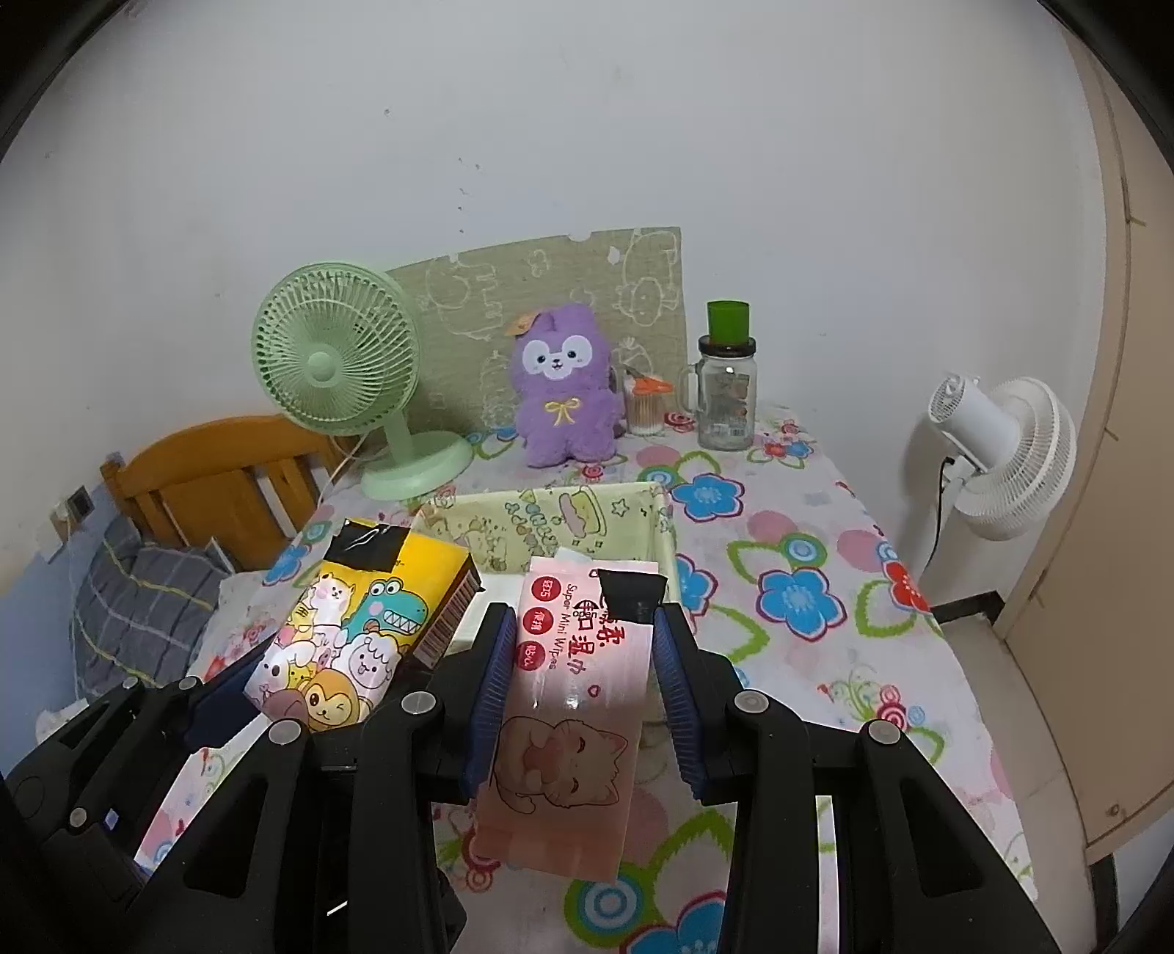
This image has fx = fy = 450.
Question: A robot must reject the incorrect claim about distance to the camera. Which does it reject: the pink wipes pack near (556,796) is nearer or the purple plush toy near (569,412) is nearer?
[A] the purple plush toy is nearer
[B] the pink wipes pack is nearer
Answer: [A] the purple plush toy is nearer

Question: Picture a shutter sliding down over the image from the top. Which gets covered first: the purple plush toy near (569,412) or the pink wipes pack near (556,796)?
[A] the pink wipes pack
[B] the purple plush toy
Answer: [B] the purple plush toy

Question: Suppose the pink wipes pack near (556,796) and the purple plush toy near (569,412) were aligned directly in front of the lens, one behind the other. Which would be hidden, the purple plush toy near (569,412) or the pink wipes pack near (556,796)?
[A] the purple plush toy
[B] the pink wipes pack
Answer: [A] the purple plush toy

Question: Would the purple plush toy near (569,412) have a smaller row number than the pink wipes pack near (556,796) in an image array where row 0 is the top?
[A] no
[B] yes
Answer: [B] yes

